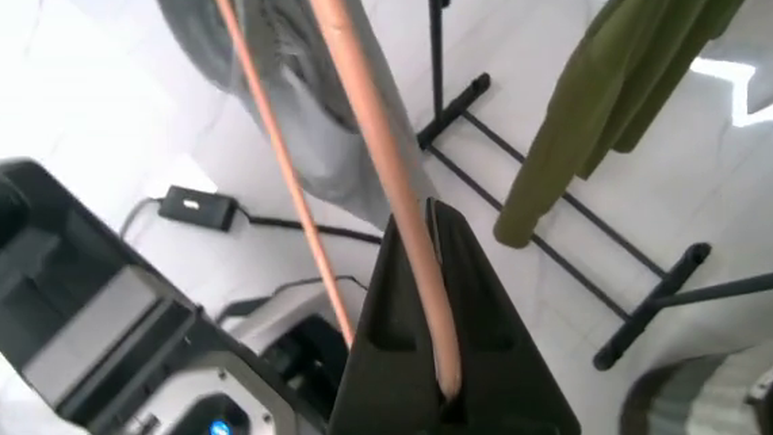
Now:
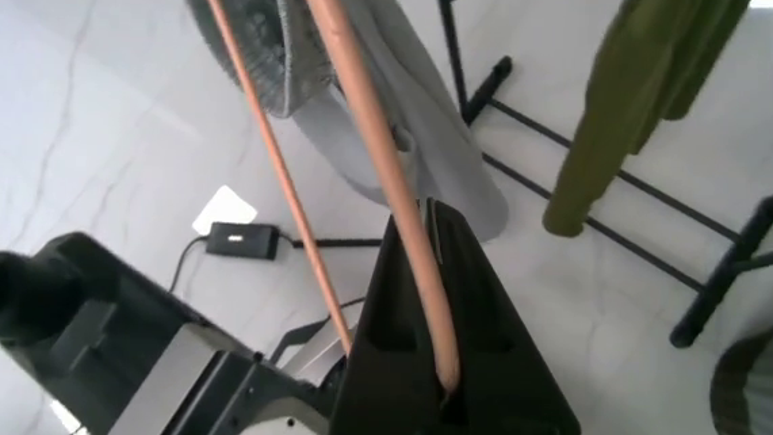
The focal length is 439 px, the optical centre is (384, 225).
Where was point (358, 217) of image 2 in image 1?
[318, 204]
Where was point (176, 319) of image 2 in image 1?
[120, 260]
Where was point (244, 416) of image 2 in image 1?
[176, 364]
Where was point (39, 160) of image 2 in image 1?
out of view
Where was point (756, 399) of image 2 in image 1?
[657, 421]
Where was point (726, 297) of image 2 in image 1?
[647, 328]
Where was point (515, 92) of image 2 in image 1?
[488, 109]
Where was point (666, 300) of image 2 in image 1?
[595, 324]
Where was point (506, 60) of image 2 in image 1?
[485, 76]
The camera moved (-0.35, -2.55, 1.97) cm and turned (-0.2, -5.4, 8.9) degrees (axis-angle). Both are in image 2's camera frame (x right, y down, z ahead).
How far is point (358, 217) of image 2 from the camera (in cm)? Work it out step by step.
Same point in image 1: (318, 204)
Lens distortion: small
Corrected for the turn = (318, 204) rotated by (0.2, 5.4, -8.9) degrees = (357, 210)
Shift in y = 210 - 217 = -7 px, too small to triangulate
Depth by eye ≈ 124.5 cm
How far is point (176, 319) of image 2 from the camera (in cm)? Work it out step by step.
Same point in image 1: (120, 260)
Lens distortion: small
Corrected for the turn = (120, 260) rotated by (0.2, 5.4, -8.9) degrees = (181, 292)
Shift in y = 292 - 319 = -27 px
Pixels from centre = 292 - 225 = 67 px
Depth = (focal length × move down - pixels from centre × move ahead) / shift = (439 × (-2.55) - 67 × 1.97) / (-27) = (-1119.45 - 131.99) / (-27) = -1251.44 / (-27) = 46.3 cm
